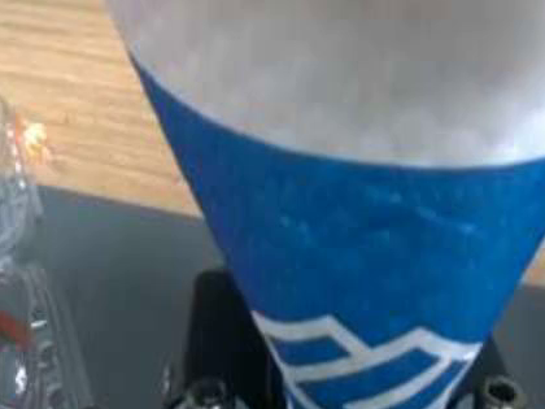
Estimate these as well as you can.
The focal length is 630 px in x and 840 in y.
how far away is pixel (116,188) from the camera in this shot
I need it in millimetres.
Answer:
~235 millimetres
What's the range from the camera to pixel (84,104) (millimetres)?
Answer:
~273 millimetres
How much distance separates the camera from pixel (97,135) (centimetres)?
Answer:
~25.8 centimetres
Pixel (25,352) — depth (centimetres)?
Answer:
~16.9 centimetres
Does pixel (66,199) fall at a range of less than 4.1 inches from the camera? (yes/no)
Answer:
No
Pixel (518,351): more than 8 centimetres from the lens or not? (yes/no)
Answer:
Yes
